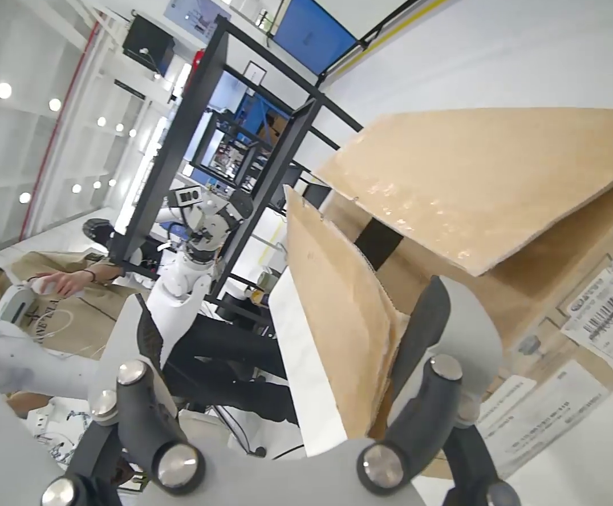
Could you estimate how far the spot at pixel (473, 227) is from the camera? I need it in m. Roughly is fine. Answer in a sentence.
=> The camera is 0.14 metres from the spot at pixel (473, 227).
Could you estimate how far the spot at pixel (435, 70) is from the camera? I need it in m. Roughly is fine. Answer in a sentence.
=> The camera is 1.89 metres from the spot at pixel (435, 70).
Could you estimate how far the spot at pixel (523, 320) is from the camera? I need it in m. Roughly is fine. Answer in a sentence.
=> The camera is 0.13 metres from the spot at pixel (523, 320).
